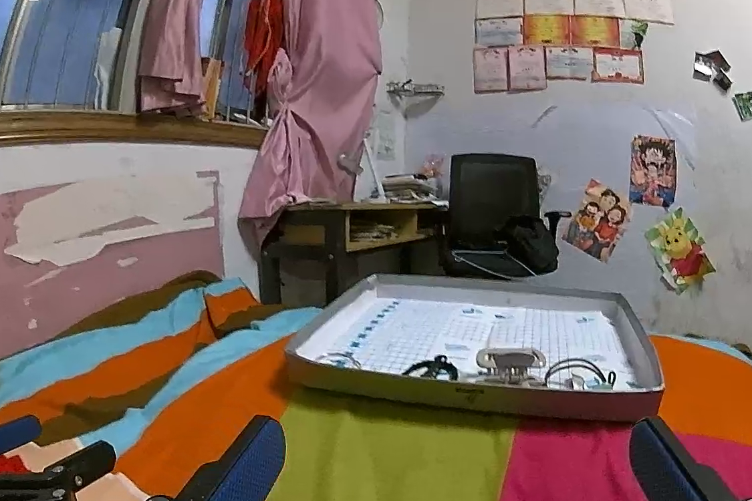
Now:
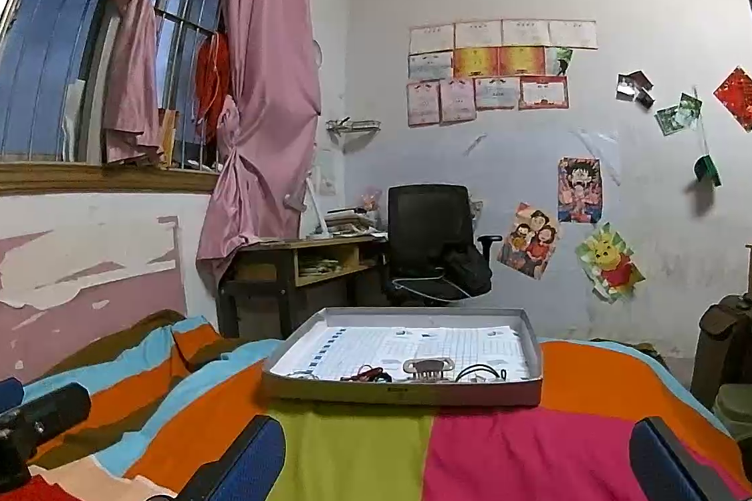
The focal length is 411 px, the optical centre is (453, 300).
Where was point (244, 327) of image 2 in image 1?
[287, 292]
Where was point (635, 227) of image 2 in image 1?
[708, 215]
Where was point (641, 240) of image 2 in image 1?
[713, 229]
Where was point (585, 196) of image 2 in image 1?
[659, 177]
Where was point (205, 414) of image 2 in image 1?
[212, 399]
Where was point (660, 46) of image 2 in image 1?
[736, 28]
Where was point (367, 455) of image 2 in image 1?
[419, 480]
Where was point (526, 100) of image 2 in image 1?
[599, 72]
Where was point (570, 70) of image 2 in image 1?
[645, 44]
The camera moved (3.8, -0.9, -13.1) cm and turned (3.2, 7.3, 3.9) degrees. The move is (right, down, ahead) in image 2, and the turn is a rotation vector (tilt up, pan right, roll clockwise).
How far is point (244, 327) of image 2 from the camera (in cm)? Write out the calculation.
In image 1: (287, 292)
Lens distortion: too large to triangulate
Depth ≈ 143.4 cm
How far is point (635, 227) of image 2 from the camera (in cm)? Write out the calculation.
In image 1: (708, 215)
Lens distortion: too large to triangulate
Depth ≈ 209.9 cm
